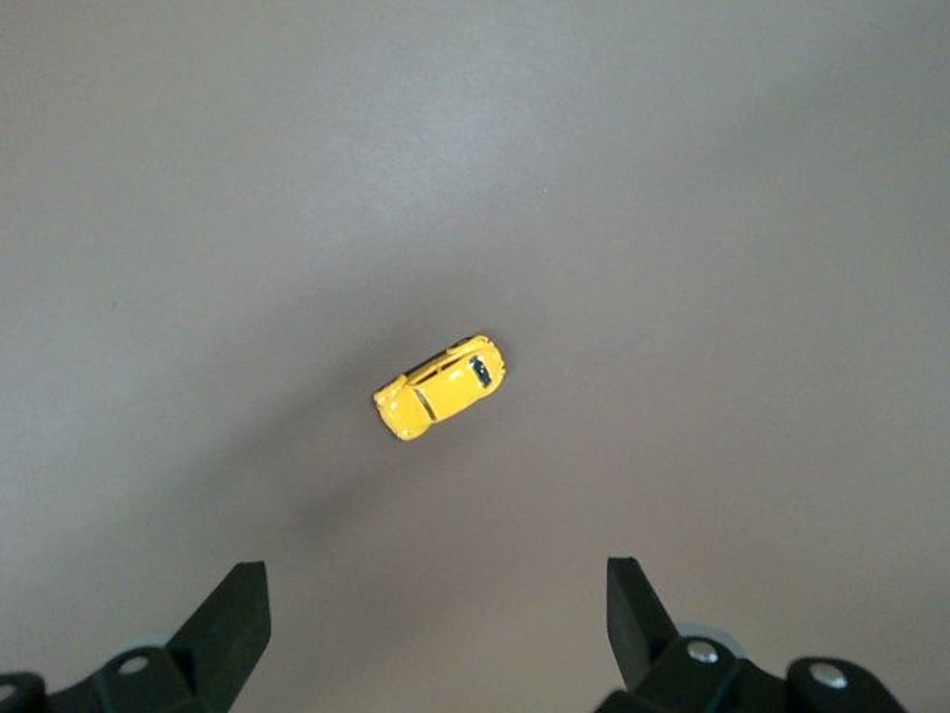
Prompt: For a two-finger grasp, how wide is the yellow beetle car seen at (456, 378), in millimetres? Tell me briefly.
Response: About 49 millimetres across.

